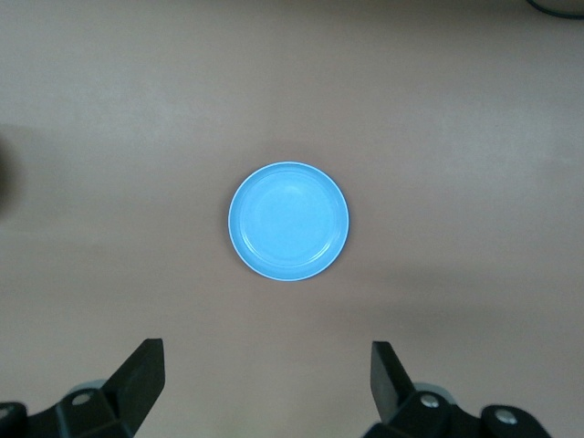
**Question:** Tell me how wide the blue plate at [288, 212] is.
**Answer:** 0.199 m.

